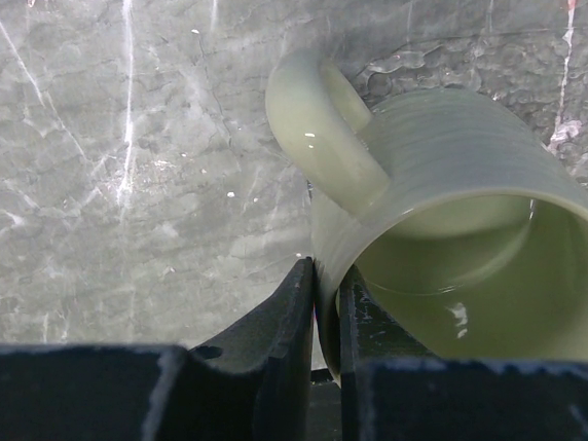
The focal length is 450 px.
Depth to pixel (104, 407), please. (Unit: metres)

roughly 0.033 m

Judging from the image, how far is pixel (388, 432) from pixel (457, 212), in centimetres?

roughly 15.4 cm

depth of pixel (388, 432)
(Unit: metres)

roughly 0.030 m

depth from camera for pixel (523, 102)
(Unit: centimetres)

roughly 18.2 cm

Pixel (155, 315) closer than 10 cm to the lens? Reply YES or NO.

NO

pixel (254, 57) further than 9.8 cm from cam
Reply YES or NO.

YES

